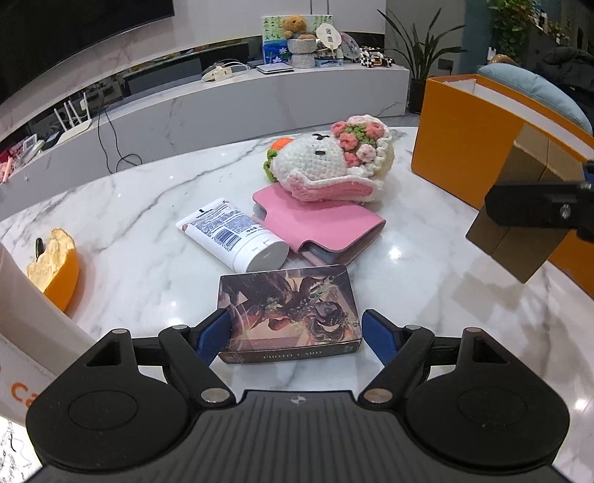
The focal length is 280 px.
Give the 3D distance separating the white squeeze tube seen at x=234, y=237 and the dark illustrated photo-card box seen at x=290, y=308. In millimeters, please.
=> 71 mm
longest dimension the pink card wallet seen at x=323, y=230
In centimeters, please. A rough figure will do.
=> 10 cm
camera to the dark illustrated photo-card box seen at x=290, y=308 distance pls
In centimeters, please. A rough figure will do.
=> 16 cm
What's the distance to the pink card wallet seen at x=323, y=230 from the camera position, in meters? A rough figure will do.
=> 0.20 m
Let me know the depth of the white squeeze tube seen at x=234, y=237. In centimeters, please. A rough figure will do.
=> 20 cm
